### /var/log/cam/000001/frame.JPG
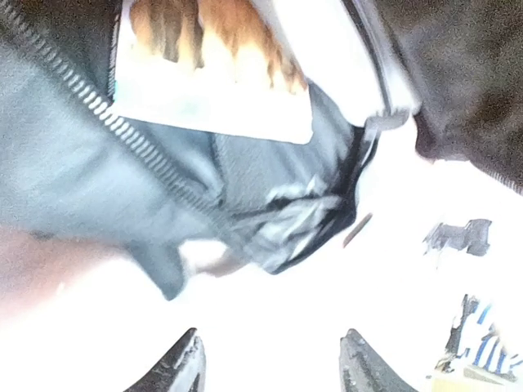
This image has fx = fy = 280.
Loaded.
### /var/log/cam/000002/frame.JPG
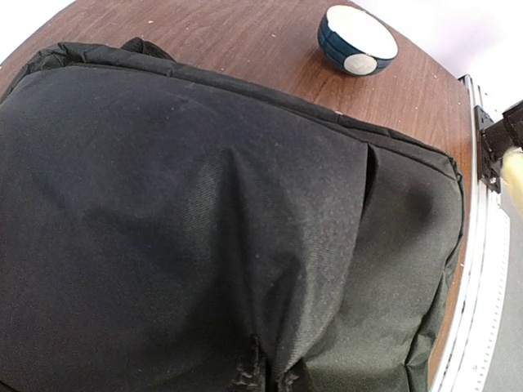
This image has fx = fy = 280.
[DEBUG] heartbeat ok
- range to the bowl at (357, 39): 29.2 cm
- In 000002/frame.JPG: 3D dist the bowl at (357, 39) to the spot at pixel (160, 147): 28.1 cm
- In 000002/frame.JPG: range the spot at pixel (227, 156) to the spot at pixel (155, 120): 6.1 cm
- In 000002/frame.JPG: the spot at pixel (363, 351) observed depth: 16.7 cm
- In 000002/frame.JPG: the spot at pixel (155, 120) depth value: 16.4 cm
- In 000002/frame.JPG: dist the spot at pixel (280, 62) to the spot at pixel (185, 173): 24.6 cm
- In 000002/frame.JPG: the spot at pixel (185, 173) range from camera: 15.2 cm
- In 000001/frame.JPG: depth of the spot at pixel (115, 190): 14.4 cm
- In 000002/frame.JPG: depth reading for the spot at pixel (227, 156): 14.6 cm
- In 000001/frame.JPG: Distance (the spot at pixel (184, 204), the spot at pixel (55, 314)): 10.8 cm
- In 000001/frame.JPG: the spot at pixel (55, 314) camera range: 11.9 cm
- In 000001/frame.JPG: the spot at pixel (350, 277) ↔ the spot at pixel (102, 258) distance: 25.8 cm
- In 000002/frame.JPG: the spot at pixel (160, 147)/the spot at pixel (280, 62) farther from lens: the spot at pixel (280, 62)
